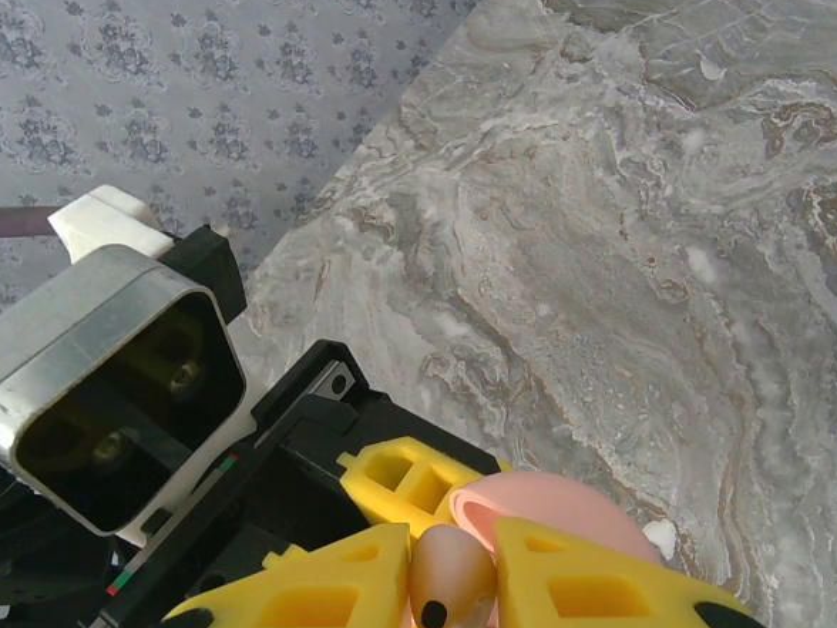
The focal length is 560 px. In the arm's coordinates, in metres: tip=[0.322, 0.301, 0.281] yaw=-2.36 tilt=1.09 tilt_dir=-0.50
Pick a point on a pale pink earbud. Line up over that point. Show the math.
Pale pink earbud: pixel (447, 580)
Going straight down, the gripper lands at: (452, 545)
Gap right in the image ≈ 0.003 m
Gap up in the image ≈ -0.006 m
Image right, in the arm's axes = (cos(yaw), sin(yaw)) = (cos(-2.36), sin(-2.36)) = (-0.710, -0.704)
Image up, in the arm's axes = (-sin(yaw), cos(yaw)) = (0.704, -0.710)
Move = gap right × image right + gap up × image up = 0.003 × (-0.710, -0.704) + (-0.006) × (0.704, -0.710) = (-0.006, 0.002) m
Goal = tip + move = (0.322, 0.301) + (-0.006, 0.002) = (0.316, 0.303) m
Length of the move = √((-0.006)² + 0.002²) = 0.006 m
Already lined up (within 0.02 m)? 0.006 < 0.02, so yes
